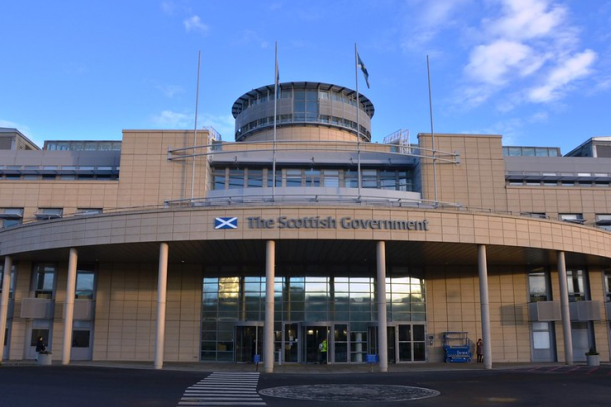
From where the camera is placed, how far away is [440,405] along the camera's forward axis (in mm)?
18544

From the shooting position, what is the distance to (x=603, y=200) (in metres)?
43.9

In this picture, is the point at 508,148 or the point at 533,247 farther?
the point at 508,148

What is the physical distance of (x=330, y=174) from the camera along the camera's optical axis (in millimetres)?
43878

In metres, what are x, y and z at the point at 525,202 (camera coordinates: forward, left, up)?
(42.80, -16.31, 0.04)

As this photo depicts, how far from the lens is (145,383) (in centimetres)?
2441

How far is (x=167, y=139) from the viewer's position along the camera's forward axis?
42137 millimetres

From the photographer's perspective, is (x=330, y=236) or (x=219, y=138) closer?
(x=330, y=236)

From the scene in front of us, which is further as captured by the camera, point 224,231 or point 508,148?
point 508,148

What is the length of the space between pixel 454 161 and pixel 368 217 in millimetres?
13767

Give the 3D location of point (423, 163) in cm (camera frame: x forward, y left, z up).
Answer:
(4218, -865, 290)

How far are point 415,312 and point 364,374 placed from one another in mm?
11865

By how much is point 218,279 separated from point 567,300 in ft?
74.7

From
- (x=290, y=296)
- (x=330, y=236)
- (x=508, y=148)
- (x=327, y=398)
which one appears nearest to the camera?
(x=327, y=398)

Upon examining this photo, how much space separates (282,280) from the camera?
39.9 meters

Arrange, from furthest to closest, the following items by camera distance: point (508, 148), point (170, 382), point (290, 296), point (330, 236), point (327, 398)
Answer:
point (508, 148) → point (290, 296) → point (330, 236) → point (170, 382) → point (327, 398)

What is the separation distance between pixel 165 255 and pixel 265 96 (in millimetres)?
22757

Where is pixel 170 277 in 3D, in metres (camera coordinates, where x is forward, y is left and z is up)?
(40.44, 9.49, -5.17)

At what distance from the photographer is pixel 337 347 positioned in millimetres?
38118

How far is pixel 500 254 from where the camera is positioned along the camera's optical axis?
37.1 metres

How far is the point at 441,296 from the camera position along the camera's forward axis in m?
40.9

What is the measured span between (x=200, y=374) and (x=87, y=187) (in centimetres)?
1879

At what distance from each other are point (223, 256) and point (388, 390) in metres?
17.8
